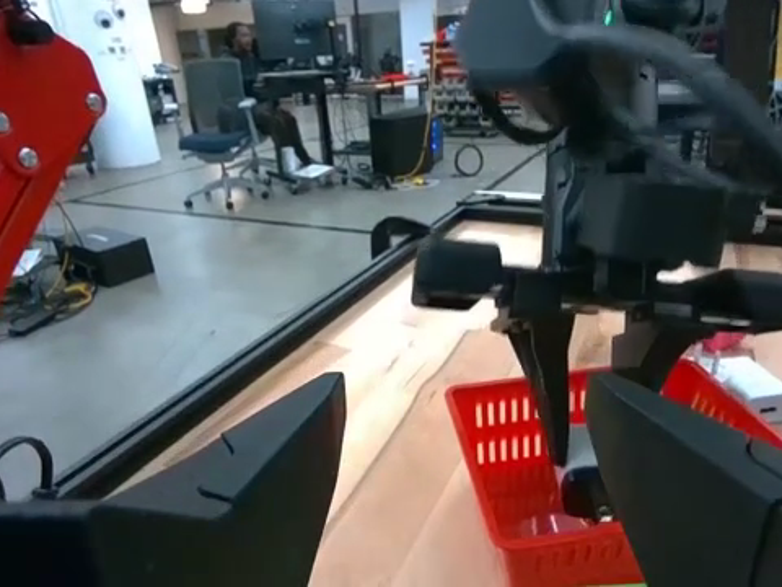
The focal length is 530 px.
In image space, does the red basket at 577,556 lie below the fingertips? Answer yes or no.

yes

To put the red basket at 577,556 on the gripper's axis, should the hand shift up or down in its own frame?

down

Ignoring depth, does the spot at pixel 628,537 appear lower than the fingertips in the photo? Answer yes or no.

yes

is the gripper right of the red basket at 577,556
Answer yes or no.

no

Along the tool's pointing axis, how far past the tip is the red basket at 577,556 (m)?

0.07 m

